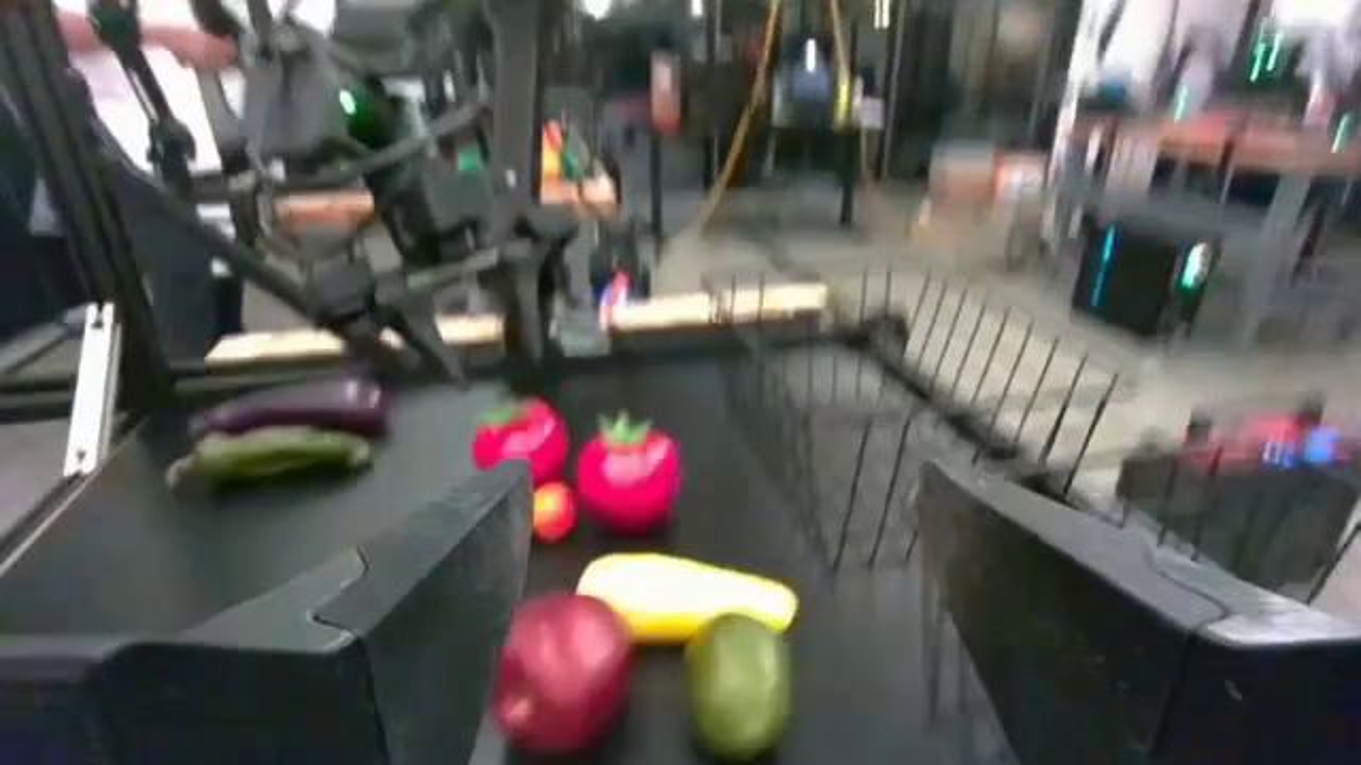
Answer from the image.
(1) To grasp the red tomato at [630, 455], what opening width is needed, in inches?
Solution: 2.6 inches
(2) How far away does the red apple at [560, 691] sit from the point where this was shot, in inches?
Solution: 11.3 inches
